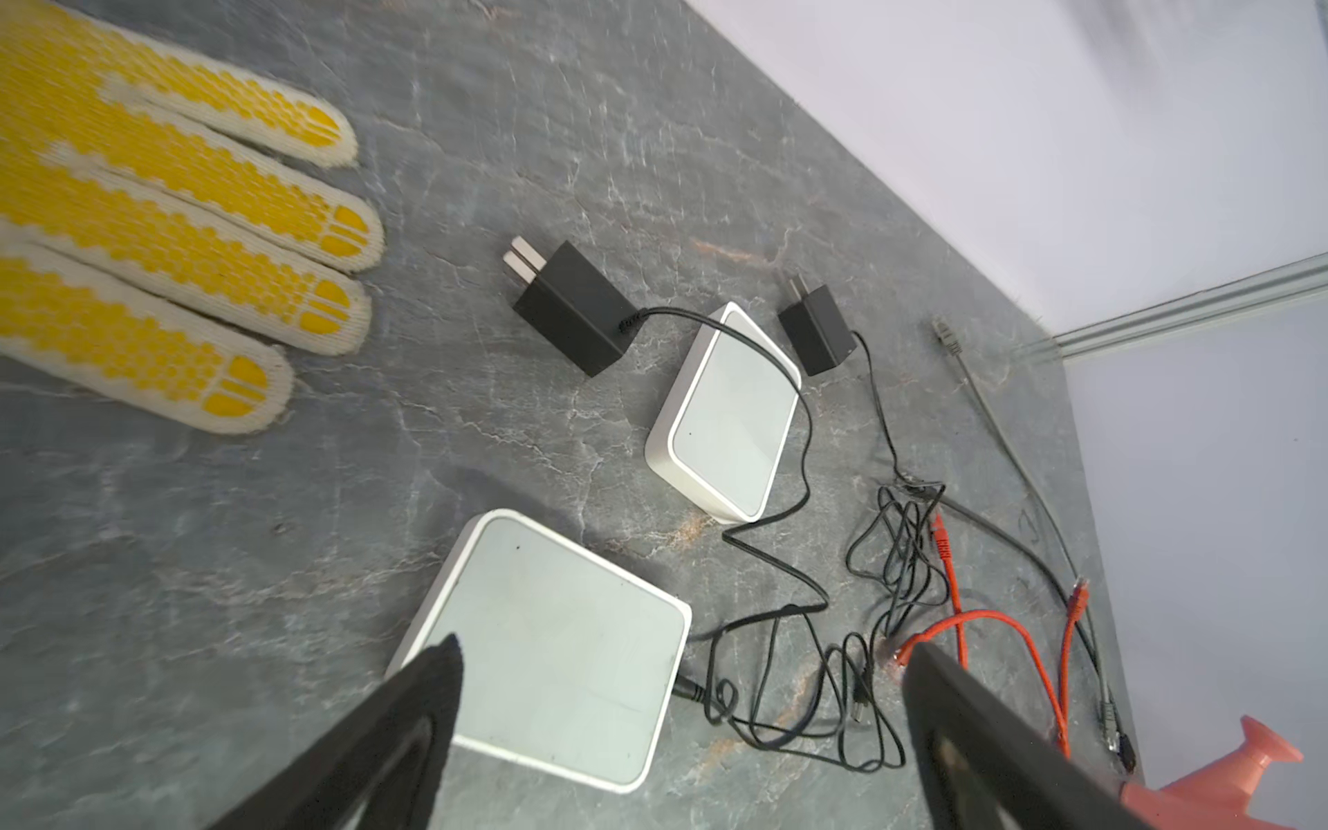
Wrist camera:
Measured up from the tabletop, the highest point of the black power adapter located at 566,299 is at 1.4 inches.
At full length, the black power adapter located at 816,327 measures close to 2.7 inches.
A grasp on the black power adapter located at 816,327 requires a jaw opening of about 1.6 inches.
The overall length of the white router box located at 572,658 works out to 4.2 inches.
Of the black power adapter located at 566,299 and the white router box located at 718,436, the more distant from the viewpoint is the white router box.
